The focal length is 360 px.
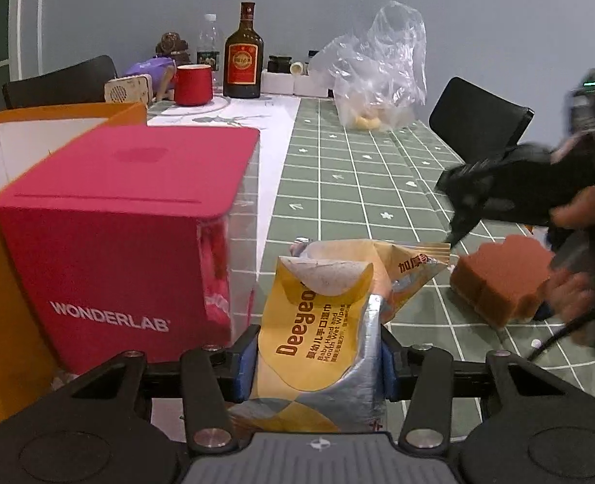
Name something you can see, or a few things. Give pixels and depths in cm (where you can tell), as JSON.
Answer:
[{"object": "black chair", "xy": [478, 121], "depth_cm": 65.5}, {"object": "dark bottle", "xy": [243, 56], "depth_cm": 80.5}, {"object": "sponge", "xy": [502, 279], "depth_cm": 24.4}, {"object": "clear plastic bag", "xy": [376, 73]}, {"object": "red mug", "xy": [192, 85], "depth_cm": 73.9}, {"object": "red WONDERLAB box", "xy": [124, 233], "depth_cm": 12.9}]

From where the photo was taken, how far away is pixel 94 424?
0.06m

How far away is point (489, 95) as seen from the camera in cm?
64.1

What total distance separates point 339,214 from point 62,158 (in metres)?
0.28

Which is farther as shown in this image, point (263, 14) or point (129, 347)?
point (263, 14)

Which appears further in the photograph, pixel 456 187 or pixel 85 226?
pixel 456 187

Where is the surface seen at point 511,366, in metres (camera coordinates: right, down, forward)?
(0.057, 0.034, 0.081)

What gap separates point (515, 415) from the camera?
58 mm

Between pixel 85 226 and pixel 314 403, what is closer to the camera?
pixel 314 403

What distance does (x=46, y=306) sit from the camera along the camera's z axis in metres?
0.15

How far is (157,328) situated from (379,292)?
10.1 cm

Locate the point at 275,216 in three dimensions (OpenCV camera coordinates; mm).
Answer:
(-22, -26, 368)

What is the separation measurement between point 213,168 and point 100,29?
1.14 m

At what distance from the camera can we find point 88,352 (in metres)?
0.17

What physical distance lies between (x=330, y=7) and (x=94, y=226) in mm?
1014

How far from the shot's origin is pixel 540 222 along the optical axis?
18.9 cm

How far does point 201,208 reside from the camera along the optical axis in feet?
0.42

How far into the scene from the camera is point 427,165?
0.54m
